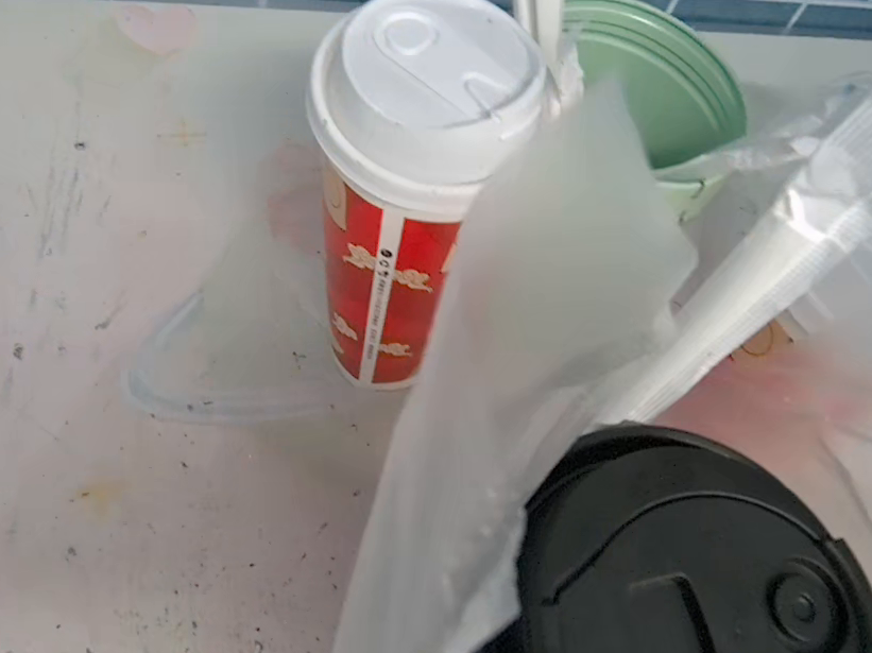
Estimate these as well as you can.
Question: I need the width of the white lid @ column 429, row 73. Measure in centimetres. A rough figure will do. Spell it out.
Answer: seven centimetres

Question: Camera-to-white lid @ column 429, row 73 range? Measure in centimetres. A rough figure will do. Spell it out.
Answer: twenty-four centimetres

